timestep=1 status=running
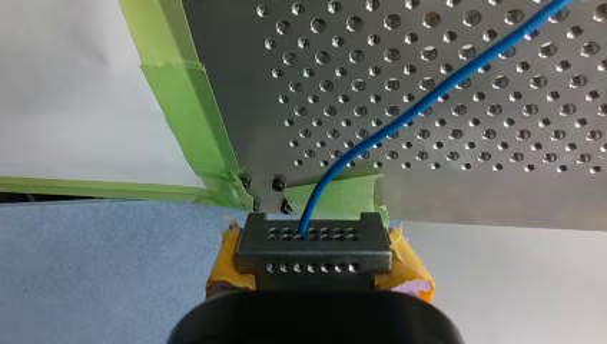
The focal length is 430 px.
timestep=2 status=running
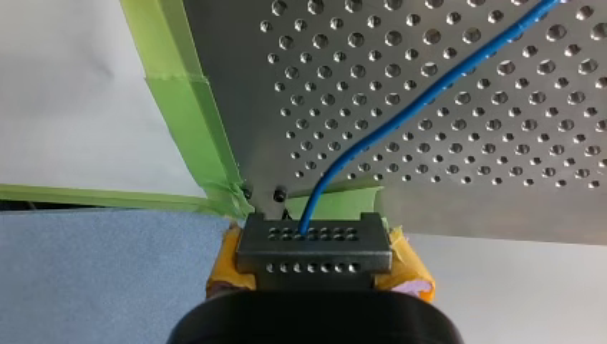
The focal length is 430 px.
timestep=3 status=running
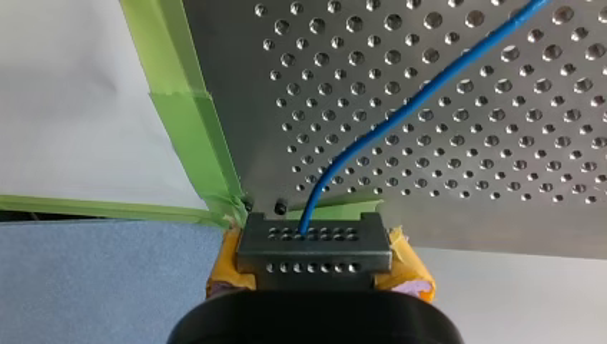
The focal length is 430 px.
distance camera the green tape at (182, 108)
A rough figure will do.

0.31 m

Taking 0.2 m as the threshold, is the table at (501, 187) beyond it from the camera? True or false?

true

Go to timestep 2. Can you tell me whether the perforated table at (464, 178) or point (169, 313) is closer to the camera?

the perforated table at (464, 178)

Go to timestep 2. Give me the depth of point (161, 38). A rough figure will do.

0.27 m

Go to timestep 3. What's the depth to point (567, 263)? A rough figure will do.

0.36 m

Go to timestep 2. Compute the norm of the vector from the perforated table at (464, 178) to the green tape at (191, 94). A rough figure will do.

0.20 m

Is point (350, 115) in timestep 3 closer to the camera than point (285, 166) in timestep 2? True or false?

true

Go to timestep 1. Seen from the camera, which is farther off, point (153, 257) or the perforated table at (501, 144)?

point (153, 257)

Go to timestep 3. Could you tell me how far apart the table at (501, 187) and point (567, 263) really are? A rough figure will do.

0.12 m

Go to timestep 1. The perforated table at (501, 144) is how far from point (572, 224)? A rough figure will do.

0.10 m

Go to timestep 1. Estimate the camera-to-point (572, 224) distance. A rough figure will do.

0.34 m

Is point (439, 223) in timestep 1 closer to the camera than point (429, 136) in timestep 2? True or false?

false

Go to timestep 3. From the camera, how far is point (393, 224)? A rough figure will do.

0.36 m

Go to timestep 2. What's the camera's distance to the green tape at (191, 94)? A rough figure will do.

0.30 m

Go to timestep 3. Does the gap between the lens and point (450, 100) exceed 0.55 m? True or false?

false

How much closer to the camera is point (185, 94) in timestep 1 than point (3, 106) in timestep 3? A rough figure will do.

0.05 m

